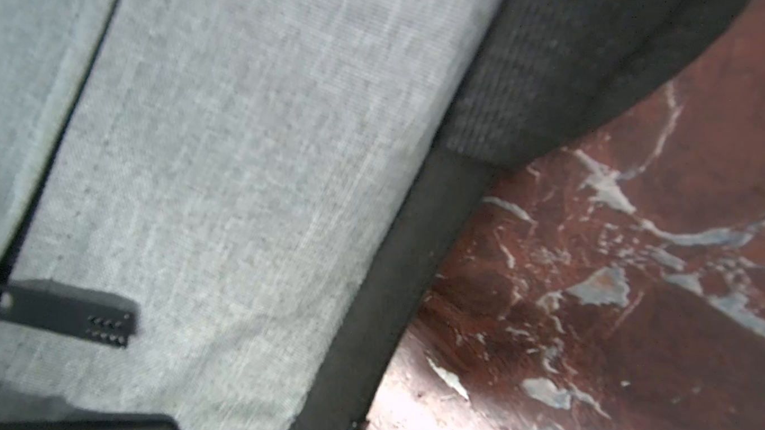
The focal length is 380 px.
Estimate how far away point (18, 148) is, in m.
0.089
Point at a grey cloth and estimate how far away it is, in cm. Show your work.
Pixel: (289, 48)
Edges: (86, 85), (384, 232)
Size in pixels = sqrt((384 - 86)**2 + (232 - 85)**2) = 332 px
Actual size ~ 7.3 cm
Distance = focal length * actual size / size in pixels = 380 * 7.3 / 332 = 8.4 cm
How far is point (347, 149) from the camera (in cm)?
8.1
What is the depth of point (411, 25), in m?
0.072
